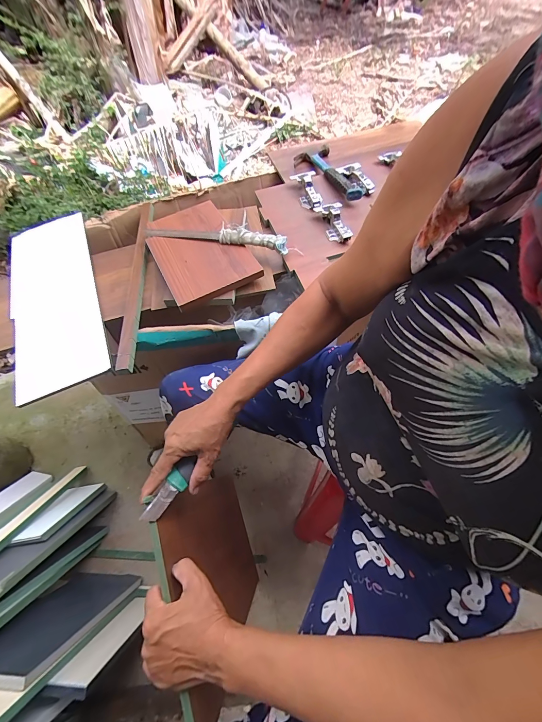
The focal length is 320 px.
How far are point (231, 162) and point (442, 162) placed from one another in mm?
1906

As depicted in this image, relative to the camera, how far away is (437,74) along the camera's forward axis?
6.709ft

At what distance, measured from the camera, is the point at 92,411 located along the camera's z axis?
1058 mm

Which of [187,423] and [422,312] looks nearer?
[422,312]

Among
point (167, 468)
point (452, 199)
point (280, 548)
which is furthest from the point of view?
point (280, 548)

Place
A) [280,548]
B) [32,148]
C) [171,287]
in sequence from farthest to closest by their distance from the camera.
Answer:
[32,148] > [280,548] > [171,287]

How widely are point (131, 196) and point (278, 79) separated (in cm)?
142.9

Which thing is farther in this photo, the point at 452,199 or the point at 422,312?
the point at 422,312

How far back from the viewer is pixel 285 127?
1862 mm

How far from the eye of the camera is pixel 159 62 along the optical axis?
1708 millimetres

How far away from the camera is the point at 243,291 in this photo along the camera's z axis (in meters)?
0.593

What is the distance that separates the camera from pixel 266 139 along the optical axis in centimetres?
188.4

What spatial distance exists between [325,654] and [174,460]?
0.240 m

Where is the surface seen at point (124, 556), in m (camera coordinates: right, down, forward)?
(-0.374, 0.501, 0.818)

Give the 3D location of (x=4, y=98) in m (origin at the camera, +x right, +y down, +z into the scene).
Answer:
(-1.185, -1.171, 1.425)

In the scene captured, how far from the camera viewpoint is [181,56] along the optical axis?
1901 millimetres

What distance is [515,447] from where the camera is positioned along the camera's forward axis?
0.657ft

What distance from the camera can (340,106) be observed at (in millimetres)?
2026

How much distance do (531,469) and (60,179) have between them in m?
1.756

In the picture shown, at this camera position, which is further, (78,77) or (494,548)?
(78,77)

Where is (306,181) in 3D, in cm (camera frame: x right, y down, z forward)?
(7.7, -39.0, 69.5)

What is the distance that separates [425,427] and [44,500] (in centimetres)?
86.5

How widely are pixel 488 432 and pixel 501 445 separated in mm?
10
